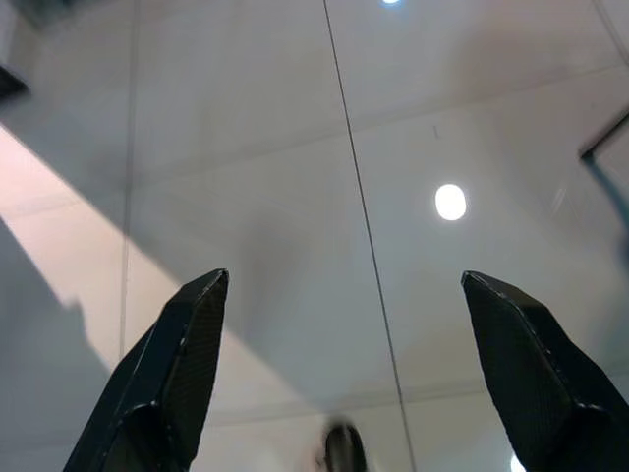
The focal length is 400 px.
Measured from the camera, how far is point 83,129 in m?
1.076

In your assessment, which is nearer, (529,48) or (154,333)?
(154,333)

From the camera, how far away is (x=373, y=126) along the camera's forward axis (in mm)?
854

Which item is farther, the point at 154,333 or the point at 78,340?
the point at 78,340

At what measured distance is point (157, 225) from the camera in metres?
0.882

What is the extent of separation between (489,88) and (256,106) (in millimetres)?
519

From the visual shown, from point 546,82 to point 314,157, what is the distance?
1.693 feet

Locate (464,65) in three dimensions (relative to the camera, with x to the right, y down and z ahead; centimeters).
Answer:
(32.5, -36.0, 86.8)

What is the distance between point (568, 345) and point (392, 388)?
65.5 cm

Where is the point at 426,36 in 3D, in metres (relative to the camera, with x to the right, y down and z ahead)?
(0.251, -0.439, 0.902)

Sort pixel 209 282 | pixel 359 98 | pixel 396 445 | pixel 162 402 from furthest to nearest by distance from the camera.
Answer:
pixel 359 98, pixel 396 445, pixel 209 282, pixel 162 402

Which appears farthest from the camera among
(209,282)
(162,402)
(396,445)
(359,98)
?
(359,98)

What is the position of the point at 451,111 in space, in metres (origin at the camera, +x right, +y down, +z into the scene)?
(0.289, -0.253, 0.845)

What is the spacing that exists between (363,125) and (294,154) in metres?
0.161

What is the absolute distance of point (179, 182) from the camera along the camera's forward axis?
0.910 m

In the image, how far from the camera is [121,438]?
63 mm

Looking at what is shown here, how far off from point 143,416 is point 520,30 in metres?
1.046

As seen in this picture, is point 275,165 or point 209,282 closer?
point 209,282

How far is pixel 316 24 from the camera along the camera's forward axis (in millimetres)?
991

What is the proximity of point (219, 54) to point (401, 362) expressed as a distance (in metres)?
0.870

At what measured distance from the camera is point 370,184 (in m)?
0.819

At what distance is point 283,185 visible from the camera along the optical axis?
2.783 ft

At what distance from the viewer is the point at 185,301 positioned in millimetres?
90
